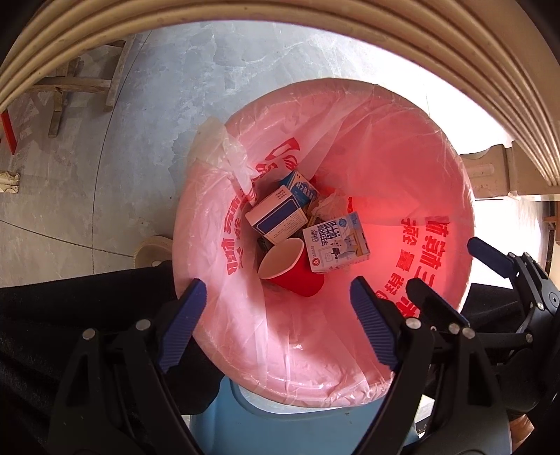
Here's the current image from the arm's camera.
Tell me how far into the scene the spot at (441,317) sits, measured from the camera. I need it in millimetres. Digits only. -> 86
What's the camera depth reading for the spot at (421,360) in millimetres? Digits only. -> 49
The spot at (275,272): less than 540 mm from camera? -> Yes.
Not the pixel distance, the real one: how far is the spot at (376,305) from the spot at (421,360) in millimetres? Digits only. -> 37
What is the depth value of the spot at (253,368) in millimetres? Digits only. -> 129
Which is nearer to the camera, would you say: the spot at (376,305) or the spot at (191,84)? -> spot at (376,305)
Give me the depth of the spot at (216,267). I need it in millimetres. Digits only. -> 155
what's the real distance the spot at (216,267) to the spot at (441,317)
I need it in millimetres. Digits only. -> 154
